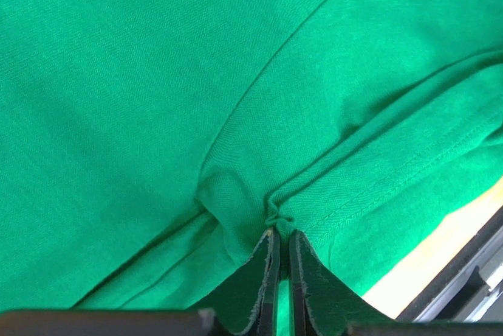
Input: how much to nudge the hand left or right for the green cloth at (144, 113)
A) 4.8 cm right B) 4.8 cm left
Output: B
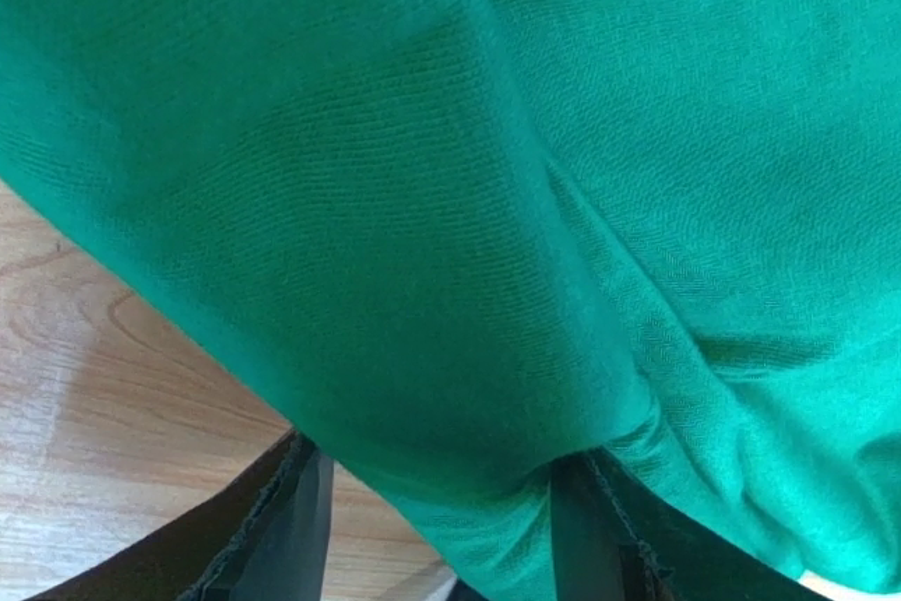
Input: how much to nudge the hand left or right for the green fabric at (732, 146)
A) 4.1 cm right B) 4.1 cm left
Output: A
